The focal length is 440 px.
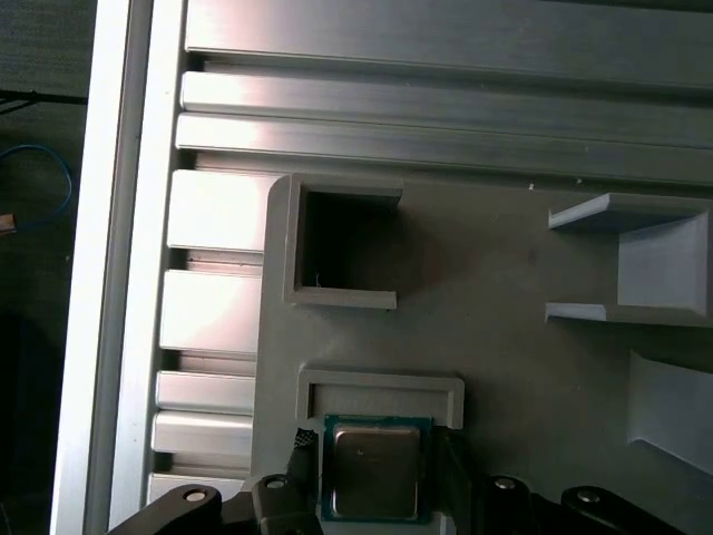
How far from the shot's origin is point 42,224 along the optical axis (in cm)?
103.4

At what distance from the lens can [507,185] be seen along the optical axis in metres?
0.178

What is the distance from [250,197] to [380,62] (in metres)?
0.075

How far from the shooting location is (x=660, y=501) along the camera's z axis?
6.47 inches

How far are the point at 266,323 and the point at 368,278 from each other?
4.2 centimetres

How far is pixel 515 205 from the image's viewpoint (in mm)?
168

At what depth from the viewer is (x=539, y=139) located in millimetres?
176

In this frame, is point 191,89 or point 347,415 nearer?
point 347,415

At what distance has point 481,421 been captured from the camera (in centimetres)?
16.5

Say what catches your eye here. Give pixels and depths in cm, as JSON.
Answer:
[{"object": "shallow holder", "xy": [379, 385], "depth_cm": 15.3}, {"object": "cpu", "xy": [375, 469], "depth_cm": 15.1}]

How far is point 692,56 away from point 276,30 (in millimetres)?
169

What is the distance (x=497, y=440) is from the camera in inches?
6.48

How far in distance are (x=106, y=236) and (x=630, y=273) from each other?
0.200 m

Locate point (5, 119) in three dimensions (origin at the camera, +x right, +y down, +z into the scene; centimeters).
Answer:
(-84.5, -36.7, 104.6)

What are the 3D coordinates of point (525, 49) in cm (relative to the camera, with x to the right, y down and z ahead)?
(6.8, -9.1, 17.7)

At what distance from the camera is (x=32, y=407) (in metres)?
1.010

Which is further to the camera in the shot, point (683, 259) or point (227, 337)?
point (227, 337)

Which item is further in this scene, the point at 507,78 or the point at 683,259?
the point at 507,78
